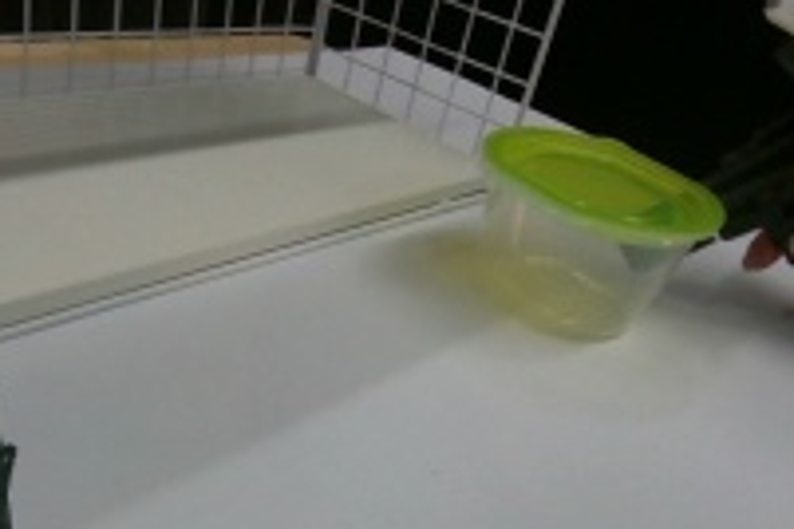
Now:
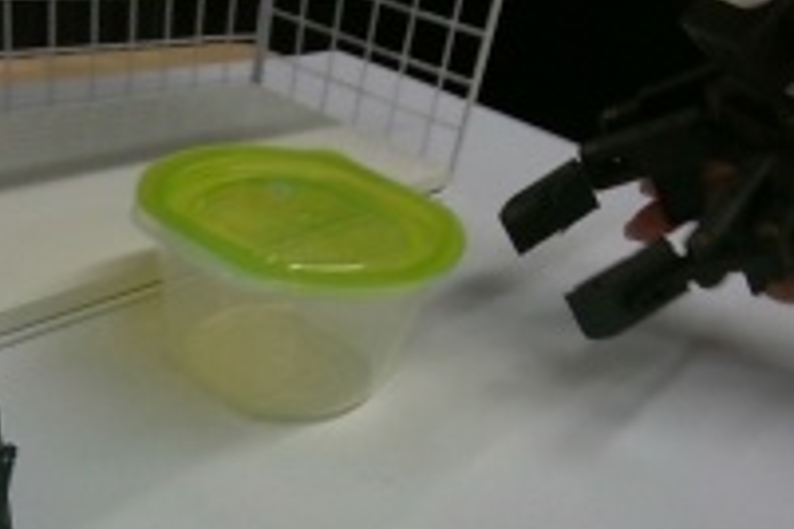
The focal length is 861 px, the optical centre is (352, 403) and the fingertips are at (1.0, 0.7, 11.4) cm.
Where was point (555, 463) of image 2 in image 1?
[609, 454]
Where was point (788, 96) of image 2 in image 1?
out of view
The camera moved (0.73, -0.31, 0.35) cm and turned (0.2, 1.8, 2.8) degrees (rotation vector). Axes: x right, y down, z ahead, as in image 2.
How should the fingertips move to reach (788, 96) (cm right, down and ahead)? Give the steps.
In image 1: out of view, so can't triangulate
Estimated depth: about 29.8 cm
Right of the camera = (x - centre x) * depth / focal length = (788 - 352) * 29.8 / 861 = 15.1 cm
Down from the camera = (y - centre y) * depth / focal length = (96 - 403) * 29.8 / 861 = -10.6 cm
From the fingertips = (right, down, depth) - fingertips = (15.1, -10.6, 29.8) - (1.0, 0.7, 11.4) = (14.1, -11.3, 18.4) cm
Between the fingers? no
